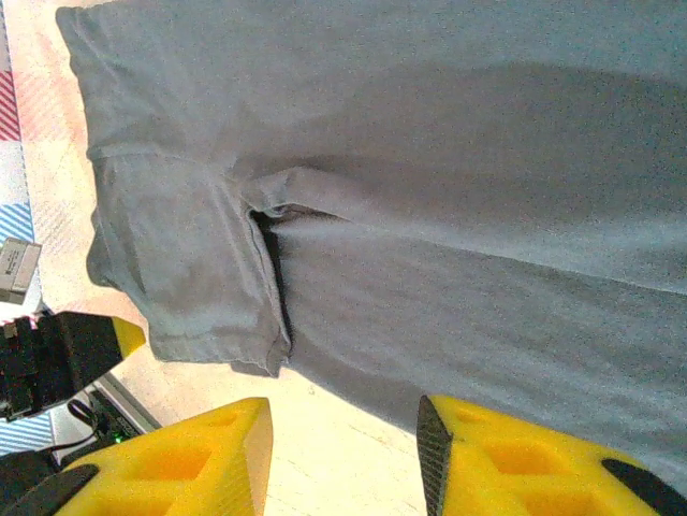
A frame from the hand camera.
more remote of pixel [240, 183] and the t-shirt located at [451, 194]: pixel [240, 183]
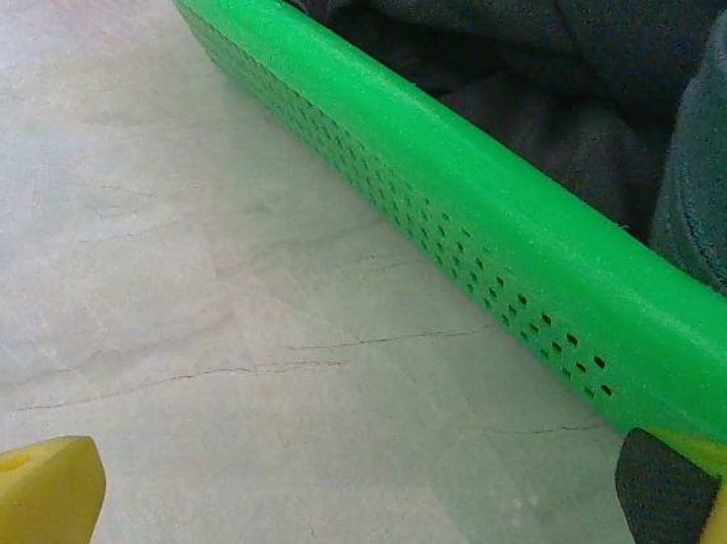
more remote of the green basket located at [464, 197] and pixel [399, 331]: pixel [399, 331]
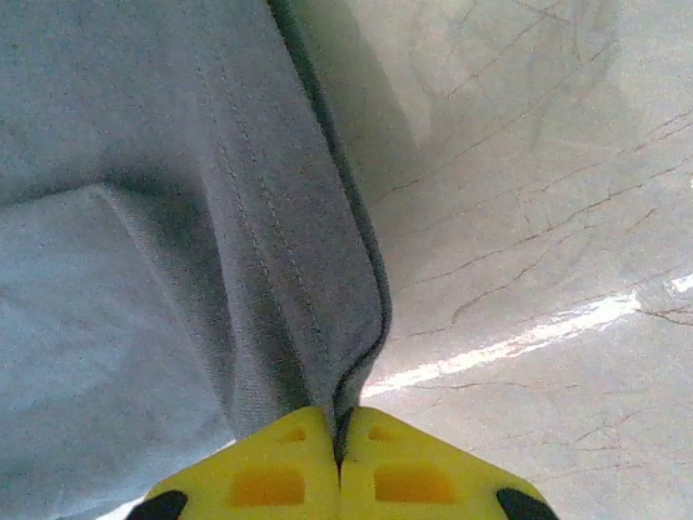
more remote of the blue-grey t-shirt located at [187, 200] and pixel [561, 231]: blue-grey t-shirt located at [187, 200]
